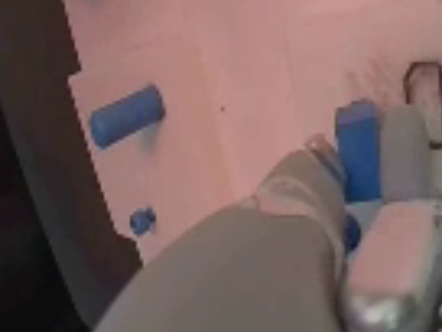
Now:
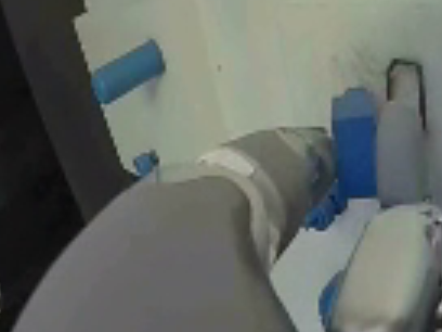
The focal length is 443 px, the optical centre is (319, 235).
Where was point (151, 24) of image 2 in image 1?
[150, 69]
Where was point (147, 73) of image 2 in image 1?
[146, 118]
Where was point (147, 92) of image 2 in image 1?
[145, 141]
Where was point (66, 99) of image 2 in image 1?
[56, 172]
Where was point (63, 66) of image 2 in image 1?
[54, 137]
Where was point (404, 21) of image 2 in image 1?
[422, 21]
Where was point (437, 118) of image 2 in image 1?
out of view
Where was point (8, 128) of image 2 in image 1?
out of view
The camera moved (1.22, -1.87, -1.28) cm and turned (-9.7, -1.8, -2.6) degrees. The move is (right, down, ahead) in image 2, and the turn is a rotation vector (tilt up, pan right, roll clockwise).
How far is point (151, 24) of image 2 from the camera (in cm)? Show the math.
In image 1: (150, 69)
Lens distortion: too large to triangulate
Depth by eye: about 22.1 cm
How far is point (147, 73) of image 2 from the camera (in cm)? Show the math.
In image 1: (146, 118)
Lens distortion: too large to triangulate
Depth by eye: about 22.1 cm
